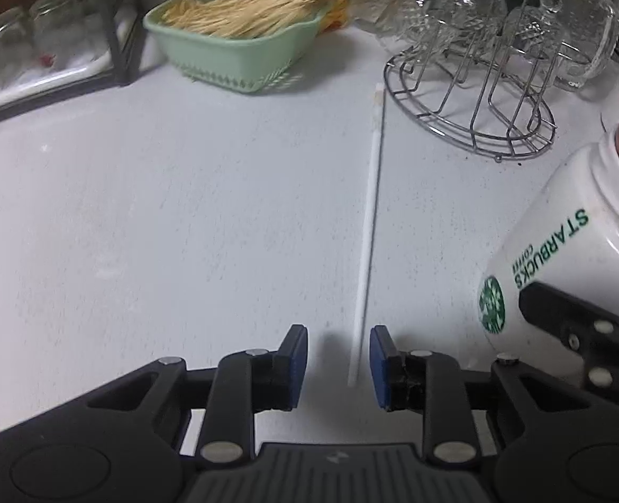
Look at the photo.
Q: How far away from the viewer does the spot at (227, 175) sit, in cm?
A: ~25.8 centimetres
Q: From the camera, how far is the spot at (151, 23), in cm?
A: ~26.3 centimetres
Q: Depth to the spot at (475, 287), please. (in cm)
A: ~22.1 centimetres
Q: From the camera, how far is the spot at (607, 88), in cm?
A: ~37.7 centimetres
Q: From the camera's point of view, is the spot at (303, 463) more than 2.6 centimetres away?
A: yes
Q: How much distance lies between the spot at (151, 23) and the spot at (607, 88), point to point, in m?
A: ~0.525 metres
